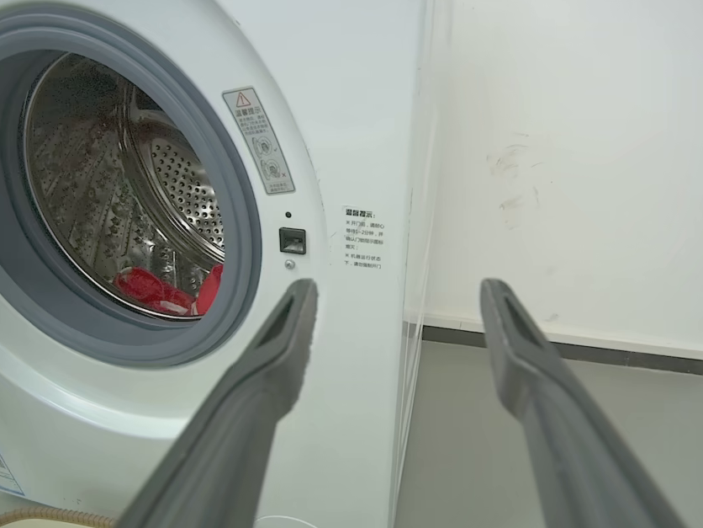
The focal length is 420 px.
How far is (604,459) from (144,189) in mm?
885

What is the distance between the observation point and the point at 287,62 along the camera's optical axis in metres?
0.279

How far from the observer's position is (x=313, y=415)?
404mm

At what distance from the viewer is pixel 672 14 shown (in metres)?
0.643

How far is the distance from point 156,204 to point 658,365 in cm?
114.5

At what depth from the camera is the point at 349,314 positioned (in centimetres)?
34.6

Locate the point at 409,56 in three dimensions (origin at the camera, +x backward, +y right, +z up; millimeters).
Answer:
(-259, 36, 131)

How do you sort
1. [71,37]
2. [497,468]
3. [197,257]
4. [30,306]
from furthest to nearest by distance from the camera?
1. [197,257]
2. [497,468]
3. [30,306]
4. [71,37]

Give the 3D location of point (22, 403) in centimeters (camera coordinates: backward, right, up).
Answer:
(-51.3, -39.0, -16.6)

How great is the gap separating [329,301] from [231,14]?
21.4 centimetres

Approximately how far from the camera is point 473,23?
0.740m

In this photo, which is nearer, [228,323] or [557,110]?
[228,323]

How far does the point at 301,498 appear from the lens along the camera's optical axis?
46.4cm

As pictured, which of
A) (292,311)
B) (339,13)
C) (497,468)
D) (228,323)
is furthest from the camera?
(497,468)

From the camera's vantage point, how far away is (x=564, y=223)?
83.2cm

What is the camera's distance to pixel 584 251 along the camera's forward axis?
0.841 metres

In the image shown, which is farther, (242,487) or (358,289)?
(358,289)

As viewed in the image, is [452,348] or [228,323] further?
[452,348]

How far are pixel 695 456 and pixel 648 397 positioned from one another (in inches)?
6.24

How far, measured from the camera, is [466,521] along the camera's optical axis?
605 mm

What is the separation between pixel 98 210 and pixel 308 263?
21.76 inches

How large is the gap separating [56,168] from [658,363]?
1.241 metres

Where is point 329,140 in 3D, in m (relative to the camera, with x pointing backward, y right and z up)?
(-0.292, -0.015, 0.086)
